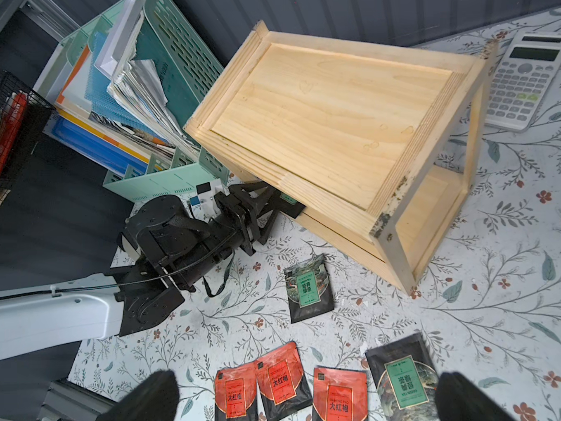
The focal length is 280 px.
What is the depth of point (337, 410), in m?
0.38
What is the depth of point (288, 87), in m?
0.34
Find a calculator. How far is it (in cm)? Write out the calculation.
Position in the image: (525, 79)
Edges: (497, 127), (545, 32)
Size in the image = √((545 − 497)² + (127 − 32)²) = 106 px
Actual size ≈ 17.4 cm
Depth = focal length × actual size / size in the image = 280 × 17.4 / 106 = 46.0 cm
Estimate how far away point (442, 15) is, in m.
0.52
